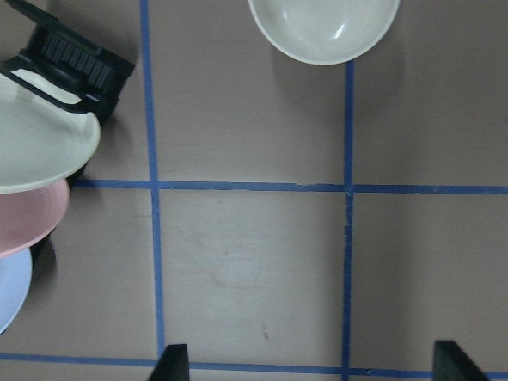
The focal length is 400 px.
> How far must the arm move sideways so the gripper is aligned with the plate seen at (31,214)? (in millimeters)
left by 280 mm
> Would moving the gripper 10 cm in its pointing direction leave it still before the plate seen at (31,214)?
yes
